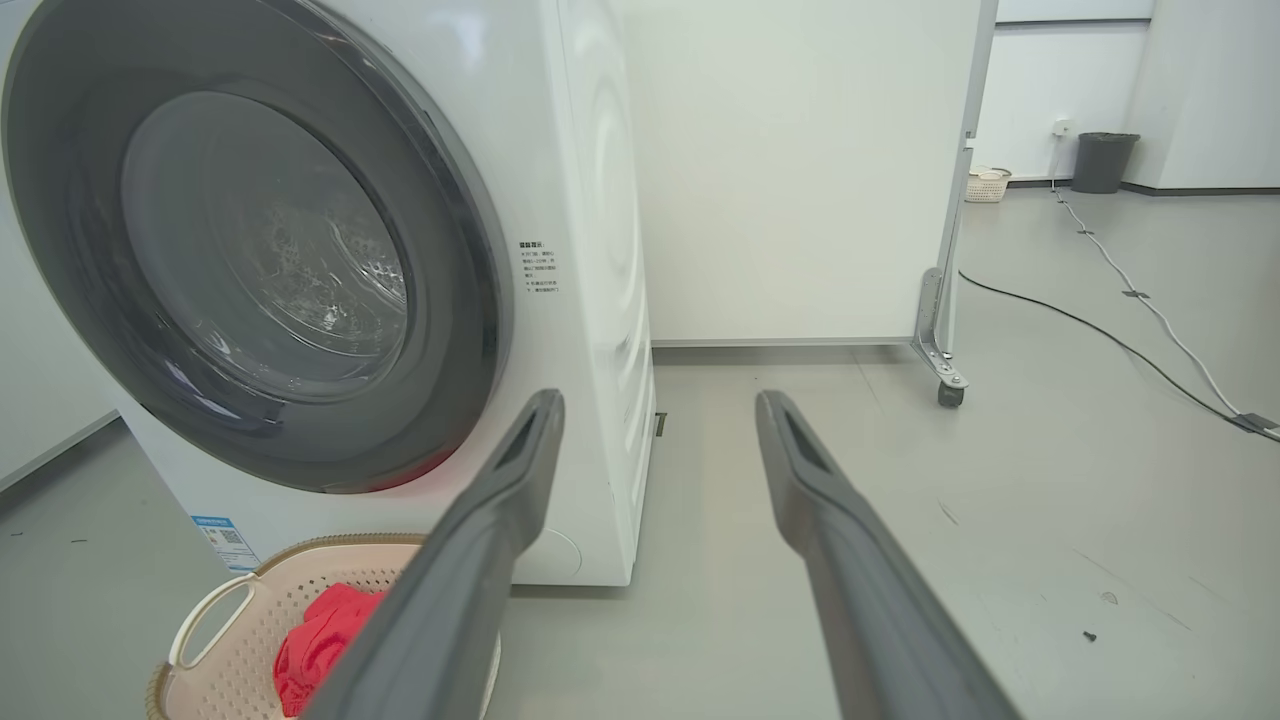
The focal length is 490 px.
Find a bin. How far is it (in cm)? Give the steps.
Position in the image: (1099, 160)
Edge pixels: (1076, 157), (1126, 166)
Size in the image = √((1126 − 1076)² + (166 − 157)²) = 51 px
Physical size ≈ 22.7 cm
Depth = focal length × physical size ÷ size in the image = 490 × 22.7 ÷ 51 = 218.1 cm
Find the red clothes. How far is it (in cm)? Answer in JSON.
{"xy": [319, 640], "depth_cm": 49.1}
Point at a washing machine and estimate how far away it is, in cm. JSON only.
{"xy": [599, 299], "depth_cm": 45.6}
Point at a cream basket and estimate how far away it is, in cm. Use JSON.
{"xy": [229, 640], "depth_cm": 48.3}
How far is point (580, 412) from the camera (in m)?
0.48
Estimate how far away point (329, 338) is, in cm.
50.3
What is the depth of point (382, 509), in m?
0.58
